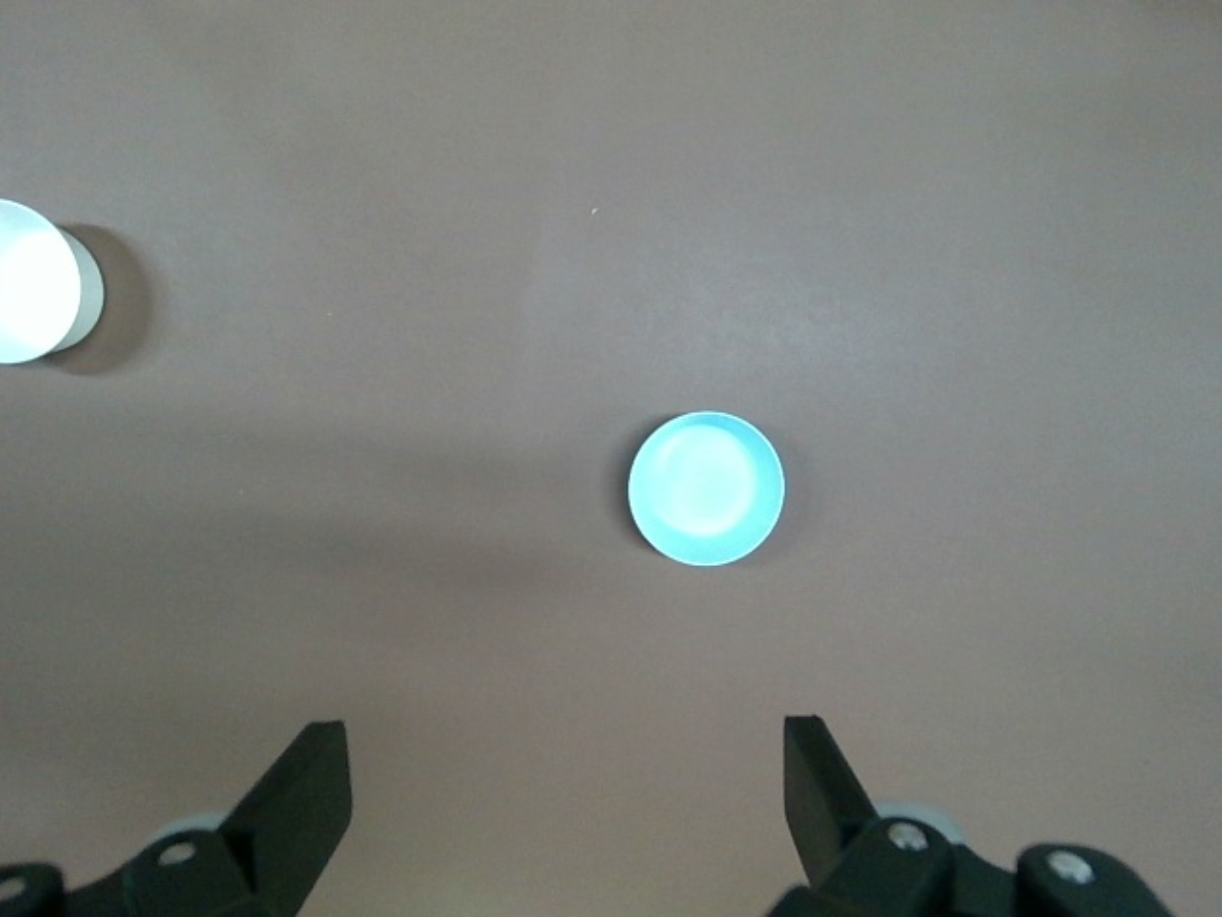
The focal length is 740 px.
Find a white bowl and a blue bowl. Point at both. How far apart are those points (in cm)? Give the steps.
White bowl: at (31, 279), depth: about 57.3 cm
Blue bowl: at (709, 490), depth: about 60.8 cm
Difference across the image: about 55.9 cm
Depth difference = 60.8 - 57.3 = 3.5 cm
Distance = sqrt(difference across the image^2 + depth difference^2) = sqrt(55.9^2 + 3.5^2) = 56.0 cm
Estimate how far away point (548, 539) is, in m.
0.623
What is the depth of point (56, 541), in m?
0.626
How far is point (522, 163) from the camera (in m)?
0.585
